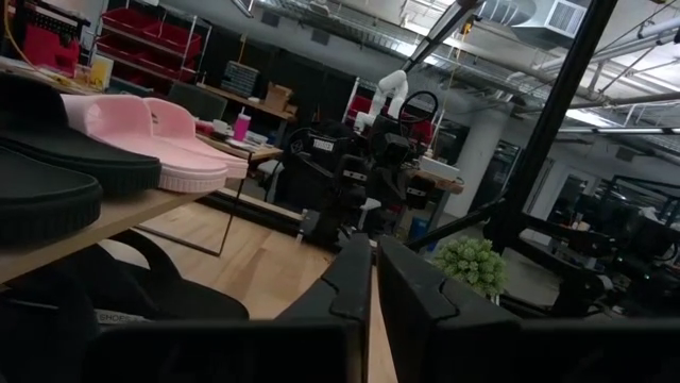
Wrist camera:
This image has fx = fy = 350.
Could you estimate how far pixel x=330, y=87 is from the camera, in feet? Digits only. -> 16.2
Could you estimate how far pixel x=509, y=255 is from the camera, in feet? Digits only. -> 2.9
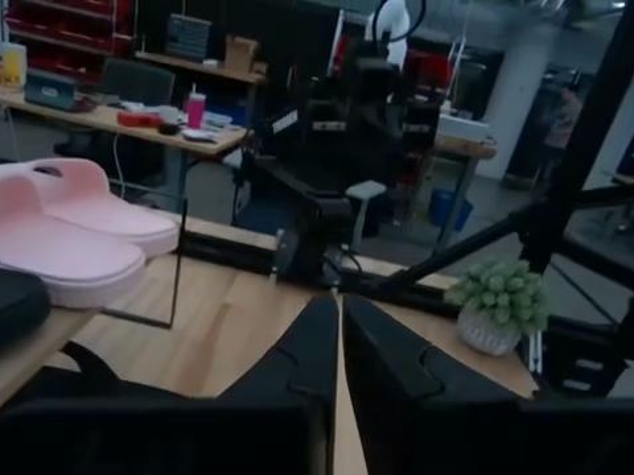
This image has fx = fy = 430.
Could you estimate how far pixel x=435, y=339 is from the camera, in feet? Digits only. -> 2.2
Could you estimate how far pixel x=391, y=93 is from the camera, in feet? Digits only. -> 1.9
